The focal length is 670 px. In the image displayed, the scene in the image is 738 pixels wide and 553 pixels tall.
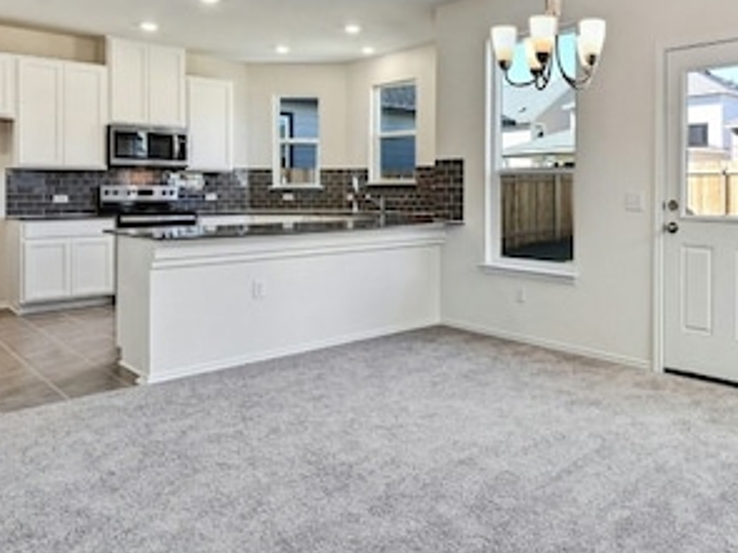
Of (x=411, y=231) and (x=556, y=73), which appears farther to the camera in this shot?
(x=411, y=231)

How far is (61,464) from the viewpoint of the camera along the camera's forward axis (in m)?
3.33

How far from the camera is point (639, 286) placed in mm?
4080

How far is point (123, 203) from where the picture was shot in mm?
7517

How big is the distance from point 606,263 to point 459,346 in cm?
124

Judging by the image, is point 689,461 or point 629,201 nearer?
point 689,461

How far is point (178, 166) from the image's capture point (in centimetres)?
776

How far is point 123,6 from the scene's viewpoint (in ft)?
19.6

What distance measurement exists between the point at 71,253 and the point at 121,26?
2154 mm

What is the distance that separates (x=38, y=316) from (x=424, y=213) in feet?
11.4

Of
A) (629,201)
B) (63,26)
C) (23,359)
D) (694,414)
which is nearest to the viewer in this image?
(694,414)

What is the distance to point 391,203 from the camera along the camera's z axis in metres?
7.63

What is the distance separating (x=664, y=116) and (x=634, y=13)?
2.33 feet

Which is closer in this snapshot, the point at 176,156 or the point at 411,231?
the point at 411,231

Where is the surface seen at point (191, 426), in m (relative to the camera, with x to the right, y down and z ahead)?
(-0.79, 0.69, 3.68)

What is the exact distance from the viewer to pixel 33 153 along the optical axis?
273 inches

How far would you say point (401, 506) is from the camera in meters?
2.63

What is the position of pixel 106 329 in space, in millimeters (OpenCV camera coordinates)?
(-1999, 358, 6180)

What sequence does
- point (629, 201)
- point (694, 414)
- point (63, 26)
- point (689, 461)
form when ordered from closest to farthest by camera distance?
point (689, 461), point (694, 414), point (629, 201), point (63, 26)

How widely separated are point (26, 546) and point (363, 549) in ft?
3.59

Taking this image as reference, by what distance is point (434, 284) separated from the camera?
5.68m

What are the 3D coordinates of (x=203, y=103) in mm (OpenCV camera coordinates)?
(-1709, -1934, 7795)

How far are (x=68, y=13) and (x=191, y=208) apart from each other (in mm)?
2329
